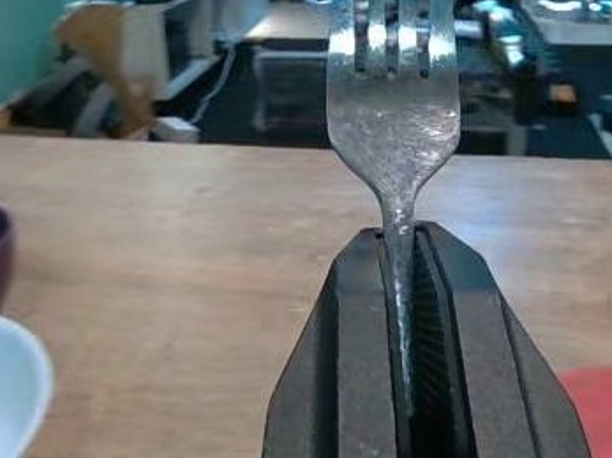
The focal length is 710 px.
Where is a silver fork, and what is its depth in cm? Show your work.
Pixel: (390, 94)
Endpoints: (335, 147), (454, 147)
Apparent span = 454 − 335 = 119 px
Actual span ≈ 2.0 cm
Distance from the camera = focal length × actual span ÷ apparent span = 710 × 2.0 ÷ 119 = 11.9 cm
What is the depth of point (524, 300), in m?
0.418
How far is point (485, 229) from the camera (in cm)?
49.6
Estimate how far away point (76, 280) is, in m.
0.447
